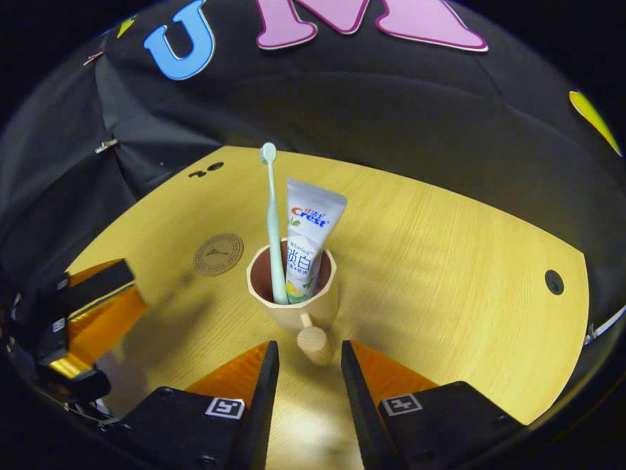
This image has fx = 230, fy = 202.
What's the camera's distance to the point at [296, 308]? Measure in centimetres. about 15.0 cm
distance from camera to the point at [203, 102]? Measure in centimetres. about 49.8 cm
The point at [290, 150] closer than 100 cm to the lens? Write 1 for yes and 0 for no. 1
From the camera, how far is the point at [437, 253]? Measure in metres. about 0.276 m
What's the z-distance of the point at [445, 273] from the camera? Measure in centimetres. about 25.0 cm
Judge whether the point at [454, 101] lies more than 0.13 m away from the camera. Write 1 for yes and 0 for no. 1
